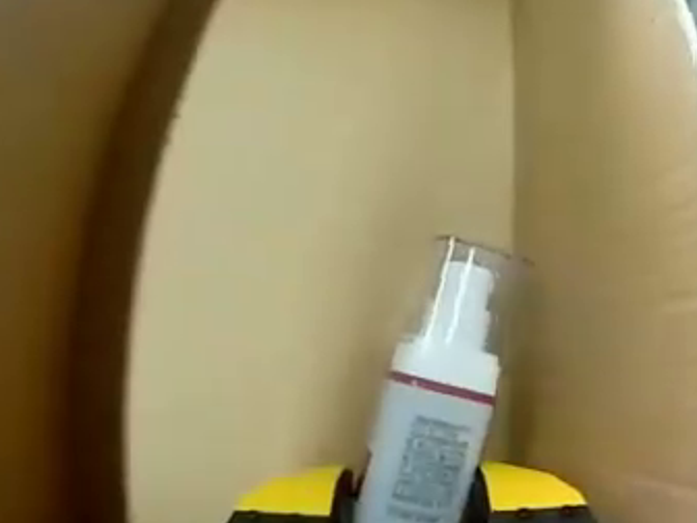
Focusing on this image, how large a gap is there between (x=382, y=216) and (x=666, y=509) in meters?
0.116

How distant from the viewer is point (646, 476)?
0.062 metres

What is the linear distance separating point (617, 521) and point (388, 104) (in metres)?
0.146

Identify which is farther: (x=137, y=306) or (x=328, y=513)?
(x=137, y=306)

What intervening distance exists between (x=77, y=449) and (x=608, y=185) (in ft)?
0.590

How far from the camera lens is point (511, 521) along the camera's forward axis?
0.071 m

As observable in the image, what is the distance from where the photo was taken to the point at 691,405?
55 mm

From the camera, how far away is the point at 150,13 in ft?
0.456

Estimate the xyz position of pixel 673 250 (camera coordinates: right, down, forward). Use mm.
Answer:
(60, -3, 66)

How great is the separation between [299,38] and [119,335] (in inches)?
4.91

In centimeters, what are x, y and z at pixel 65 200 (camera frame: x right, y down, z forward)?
(-8.9, -1.9, 11.5)

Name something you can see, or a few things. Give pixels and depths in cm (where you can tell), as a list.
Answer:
- shoe box [5, 258]
- white spray bottle [422, 468]: 9.1 cm

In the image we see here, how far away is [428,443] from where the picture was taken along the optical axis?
0.094 meters

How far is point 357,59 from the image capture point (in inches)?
6.06

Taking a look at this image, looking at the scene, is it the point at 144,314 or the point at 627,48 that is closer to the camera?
the point at 627,48

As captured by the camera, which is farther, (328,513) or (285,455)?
(285,455)

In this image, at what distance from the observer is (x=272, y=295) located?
0.445 feet

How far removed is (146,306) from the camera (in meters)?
0.132
